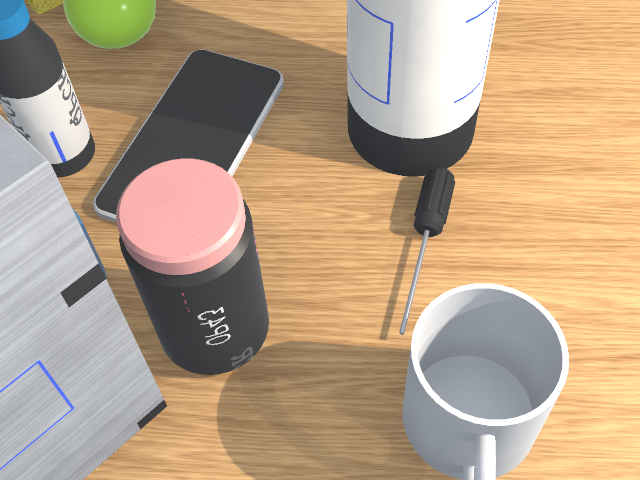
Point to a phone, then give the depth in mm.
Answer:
[198,120], 596 mm

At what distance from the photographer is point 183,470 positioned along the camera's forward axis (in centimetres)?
47.2

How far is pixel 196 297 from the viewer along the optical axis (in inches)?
16.47

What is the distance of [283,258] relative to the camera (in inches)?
21.39

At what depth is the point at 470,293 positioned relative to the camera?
1.429ft

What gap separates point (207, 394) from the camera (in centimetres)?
49.5

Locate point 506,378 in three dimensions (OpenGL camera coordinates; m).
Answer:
(0.107, -0.079, -0.491)

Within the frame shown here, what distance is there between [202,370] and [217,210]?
4.84 inches

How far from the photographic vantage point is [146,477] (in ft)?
1.543

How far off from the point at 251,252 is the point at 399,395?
13.0cm

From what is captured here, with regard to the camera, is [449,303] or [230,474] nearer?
[449,303]

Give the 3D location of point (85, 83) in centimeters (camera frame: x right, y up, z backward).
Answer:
(-17.2, 11.5, -63.0)

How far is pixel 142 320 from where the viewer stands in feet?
1.714

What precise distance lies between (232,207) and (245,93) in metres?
0.219

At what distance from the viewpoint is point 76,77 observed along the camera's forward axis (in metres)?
0.633

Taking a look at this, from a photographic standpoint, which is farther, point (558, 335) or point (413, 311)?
point (413, 311)

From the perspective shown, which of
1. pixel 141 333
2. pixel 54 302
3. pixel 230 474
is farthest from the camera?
pixel 141 333

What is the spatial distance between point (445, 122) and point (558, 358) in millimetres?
178
